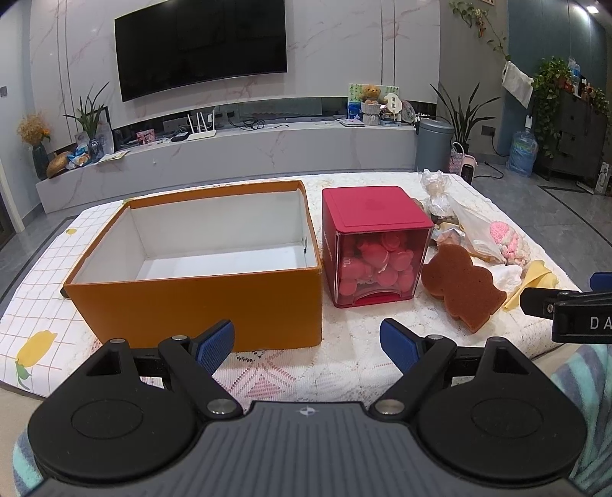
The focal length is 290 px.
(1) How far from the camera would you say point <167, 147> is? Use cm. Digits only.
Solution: 164.5
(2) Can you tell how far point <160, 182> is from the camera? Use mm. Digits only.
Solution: 1772
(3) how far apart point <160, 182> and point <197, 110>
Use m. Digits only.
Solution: 0.573
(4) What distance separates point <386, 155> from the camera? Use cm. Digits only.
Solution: 183.8
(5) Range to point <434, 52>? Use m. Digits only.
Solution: 1.579
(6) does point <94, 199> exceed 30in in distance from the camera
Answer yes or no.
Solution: yes
